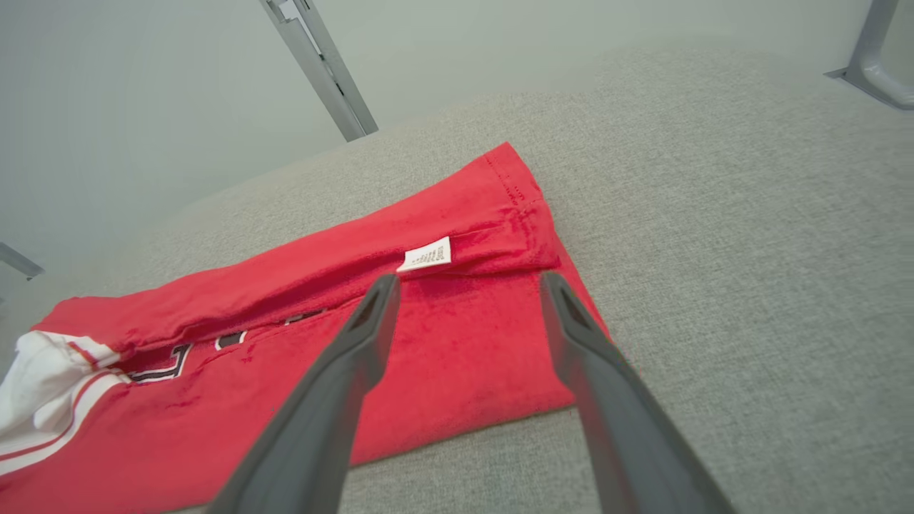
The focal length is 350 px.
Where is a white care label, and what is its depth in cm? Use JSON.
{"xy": [430, 255], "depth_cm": 18.9}
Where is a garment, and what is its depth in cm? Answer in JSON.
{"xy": [179, 359], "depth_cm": 22.1}
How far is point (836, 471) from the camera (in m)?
0.109
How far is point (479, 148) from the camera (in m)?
0.289
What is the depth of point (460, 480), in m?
0.141
